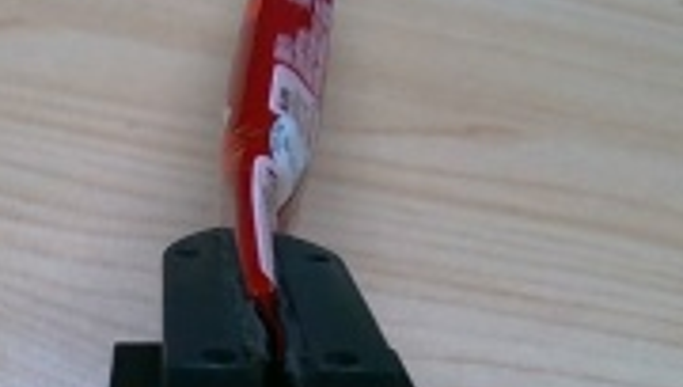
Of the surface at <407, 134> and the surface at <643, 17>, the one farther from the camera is the surface at <643, 17>.
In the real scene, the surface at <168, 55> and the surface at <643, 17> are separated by 0.119 meters, point to point.
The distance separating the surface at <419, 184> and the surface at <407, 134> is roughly 0.014 meters.
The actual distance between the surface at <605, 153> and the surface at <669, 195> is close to 0.015 meters.
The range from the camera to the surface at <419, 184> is 0.175 meters.
